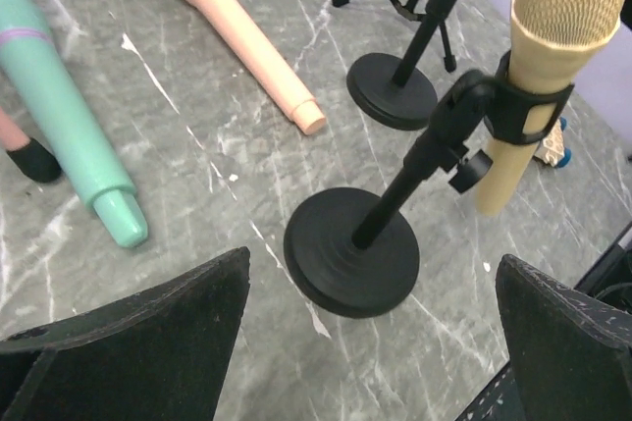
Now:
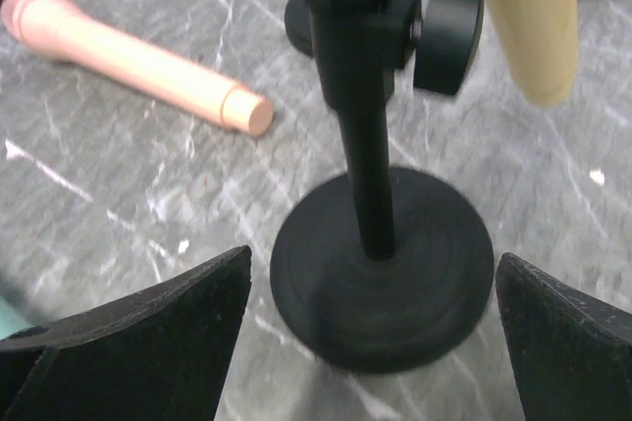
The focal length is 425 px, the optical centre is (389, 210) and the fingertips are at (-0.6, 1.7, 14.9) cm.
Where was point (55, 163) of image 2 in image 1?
[158, 72]
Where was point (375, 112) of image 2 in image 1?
[422, 182]
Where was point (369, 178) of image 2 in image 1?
[386, 205]
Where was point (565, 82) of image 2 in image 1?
[496, 208]
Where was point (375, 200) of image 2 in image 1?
[380, 218]
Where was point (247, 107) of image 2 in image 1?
[313, 116]
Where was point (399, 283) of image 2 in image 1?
[363, 265]
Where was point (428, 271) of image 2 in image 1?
[381, 267]
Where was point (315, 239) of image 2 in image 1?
[324, 218]
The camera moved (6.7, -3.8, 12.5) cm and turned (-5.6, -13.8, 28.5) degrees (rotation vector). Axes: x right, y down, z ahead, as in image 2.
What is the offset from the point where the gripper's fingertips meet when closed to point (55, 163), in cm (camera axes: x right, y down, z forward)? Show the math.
In image 1: (158, 72)
Lens distortion: small
Corrected for the turn = (158, 72) rotated by (5.6, 13.8, -28.5) degrees = (228, 138)
Parallax in x = 228 − 55 = 173 px
Pixels from centre = 228 − 389 = -161 px
Depth = (focal length × move right − pixels from centre × move ahead) / parallax = (425 × 6.7 − (-161) × 12.5) / 173 = (2847.5 − (-2012.5)) / 173 = 4860 / 173 = 28.1 cm
Right of the camera ≈ -22.4 cm
Down from the camera ≈ -3.2 cm
From the fingertips = (right, down, depth) − fingertips = (-22.4, -3.2, 28.1) − (-0.6, 1.7, 14.9) = (-21.8, -4.9, 13.2) cm
Between the fingers? no
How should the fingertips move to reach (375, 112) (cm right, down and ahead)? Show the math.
In image 1: (422, 182)
Lens distortion: small
Corrected for the turn = (422, 182) rotated by (5.6, 13.8, -28.5) degrees = (496, 100)
Parallax in x = 496 − 375 = 121 px
Pixels from centre = 496 − 389 = 107 px
Depth = (focal length × move right − pixels from centre × move ahead) / parallax = (425 × 6.7 − 107 × 12.5) / 121 = (2847.5 − 1337.5) / 121 = 1510 / 121 = 12.5 cm
Right of the camera = (x − centre x) × depth / focal length = (375 − 389) × 12.5 / 425 = -0.4 cm
Down from the camera = (y − centre y) × depth / focal length = (112 − 210) × 12.5 / 425 = -2.9 cm
From the fingertips = (right, down, depth) − fingertips = (-0.4, -2.9, 12.5) − (-0.6, 1.7, 14.9) = (0.2, -4.6, -2.4) cm
Between the fingers? no
